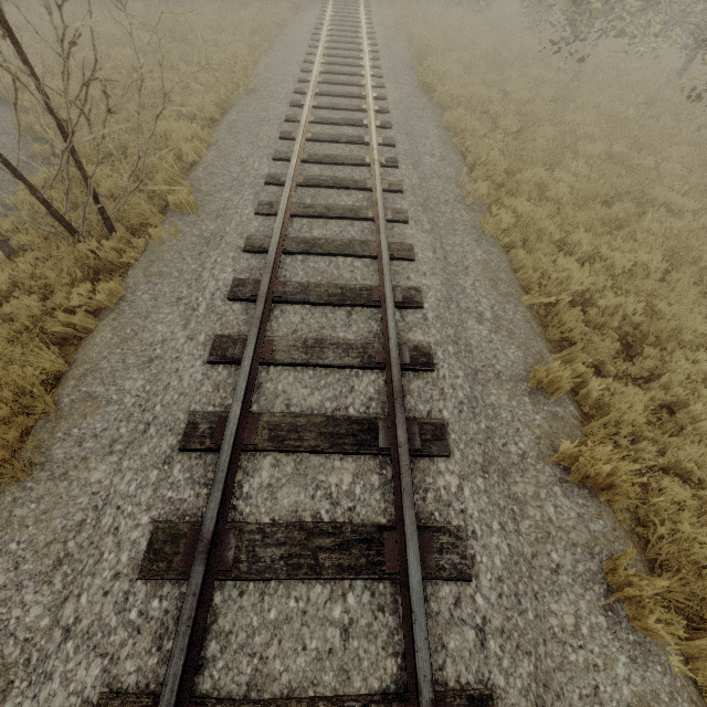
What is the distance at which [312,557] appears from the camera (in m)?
2.72

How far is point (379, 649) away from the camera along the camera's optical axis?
2.45m

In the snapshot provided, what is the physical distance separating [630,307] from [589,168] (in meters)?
5.46

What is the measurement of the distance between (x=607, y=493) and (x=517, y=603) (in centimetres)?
143

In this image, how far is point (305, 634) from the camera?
2477mm

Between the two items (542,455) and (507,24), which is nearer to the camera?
(542,455)

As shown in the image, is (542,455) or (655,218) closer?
(542,455)

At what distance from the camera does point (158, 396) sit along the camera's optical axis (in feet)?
12.0

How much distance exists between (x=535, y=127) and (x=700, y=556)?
10935 millimetres

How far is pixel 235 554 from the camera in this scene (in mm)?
2705

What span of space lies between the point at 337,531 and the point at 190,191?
5724 millimetres

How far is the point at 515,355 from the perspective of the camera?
440 cm

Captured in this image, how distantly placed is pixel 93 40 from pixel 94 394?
4.23m

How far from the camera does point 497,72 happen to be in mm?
12750

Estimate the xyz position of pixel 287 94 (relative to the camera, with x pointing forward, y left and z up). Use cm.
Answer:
(934, 174, 685)

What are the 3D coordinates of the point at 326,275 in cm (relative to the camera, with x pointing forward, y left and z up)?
(488, 37, 107)

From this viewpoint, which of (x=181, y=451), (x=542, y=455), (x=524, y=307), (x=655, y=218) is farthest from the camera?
(x=655, y=218)

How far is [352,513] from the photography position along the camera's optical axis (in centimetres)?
299

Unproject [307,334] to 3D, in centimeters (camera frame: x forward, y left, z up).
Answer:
(420, 54, 23)

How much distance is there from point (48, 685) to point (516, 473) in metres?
3.88

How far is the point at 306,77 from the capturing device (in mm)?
10133

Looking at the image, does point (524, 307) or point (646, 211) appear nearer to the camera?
point (524, 307)

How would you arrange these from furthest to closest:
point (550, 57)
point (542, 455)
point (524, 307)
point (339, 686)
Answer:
point (550, 57)
point (524, 307)
point (542, 455)
point (339, 686)
